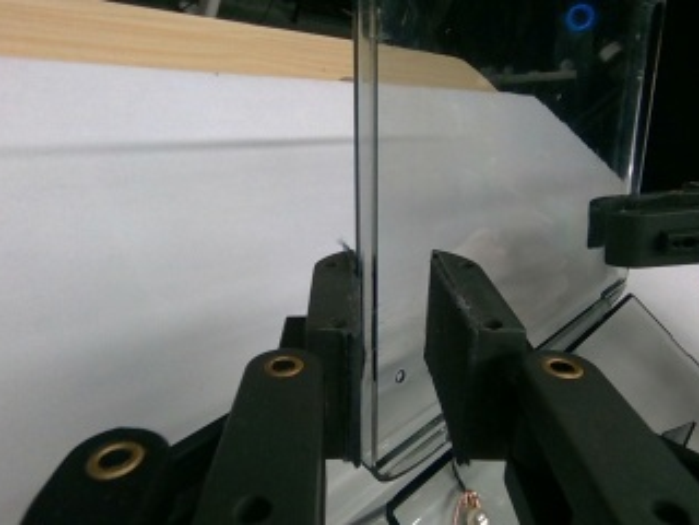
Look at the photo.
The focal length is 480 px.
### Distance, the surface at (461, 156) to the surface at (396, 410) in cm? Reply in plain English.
The estimated distance from the surface at (396, 410) to the surface at (461, 156) is 8.7cm.

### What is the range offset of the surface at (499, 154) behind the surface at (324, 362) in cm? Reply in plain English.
Along the viewing axis, the surface at (499, 154) lies beyond the surface at (324, 362) by 9.1cm.

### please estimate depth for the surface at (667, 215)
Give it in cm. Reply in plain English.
The distance from the camera to the surface at (667, 215) is 18.3cm.

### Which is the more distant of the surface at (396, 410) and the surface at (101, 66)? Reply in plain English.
Of the surface at (396, 410) and the surface at (101, 66), the camera is farther from the surface at (101, 66).

